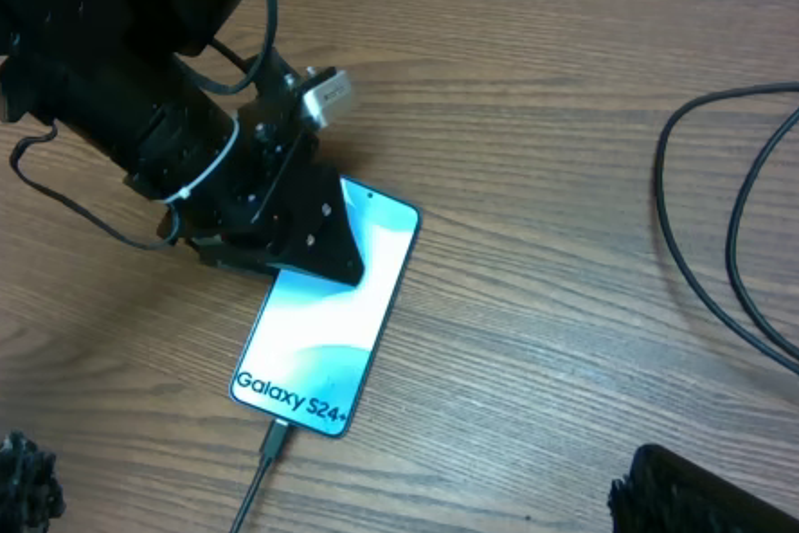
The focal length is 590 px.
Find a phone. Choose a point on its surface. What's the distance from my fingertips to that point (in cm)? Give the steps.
Where the fingertips would meet: at (344, 472), depth ≈ 9.5 cm
Phone: at (312, 343), depth ≈ 37.1 cm
Forward = object depth - fingertip depth = 37.1 - 9.5 = 27.6 cm
Right of the fingertips ≈ -2.1 cm
Down from the fingertips ≈ 1.9 cm
Straight-line distance = √(forward² + right² + down²) = √(27.6² + (-2.1)² + 1.9²) = 27.7 cm
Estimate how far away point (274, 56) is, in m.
0.348
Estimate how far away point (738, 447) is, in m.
0.310
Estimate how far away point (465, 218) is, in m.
0.390
